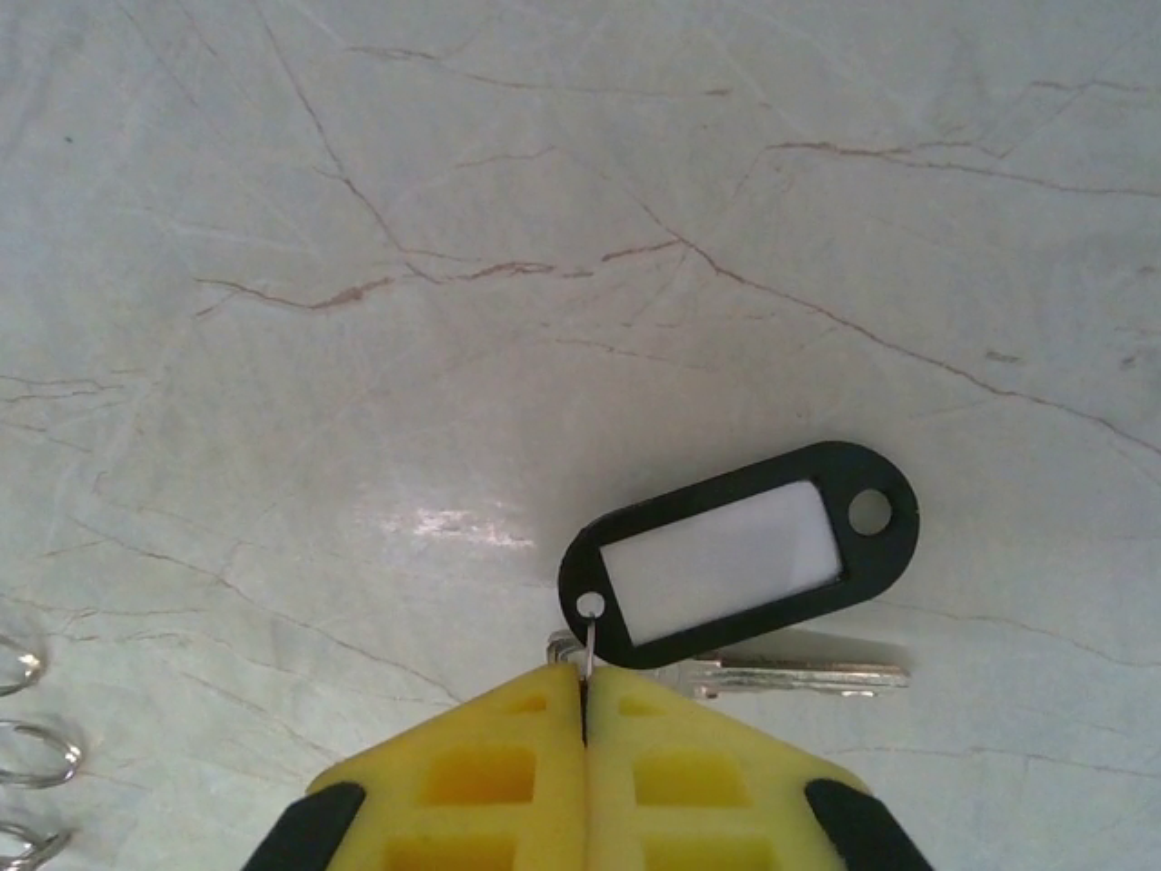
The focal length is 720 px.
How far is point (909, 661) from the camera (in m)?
0.105
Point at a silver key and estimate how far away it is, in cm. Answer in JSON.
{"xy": [808, 677], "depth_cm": 10.8}
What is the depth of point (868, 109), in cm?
8.1
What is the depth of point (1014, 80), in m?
0.078
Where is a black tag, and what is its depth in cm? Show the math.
Location: (726, 559)
Edge pixels: (563, 613), (915, 497)
Span in pixels = √((915 − 563)² + (613 − 497)²) = 371 px
Actual span ≈ 5.2 cm
Depth = focal length × actual span / span in pixels = 720 × 5.2 / 371 = 10.1 cm
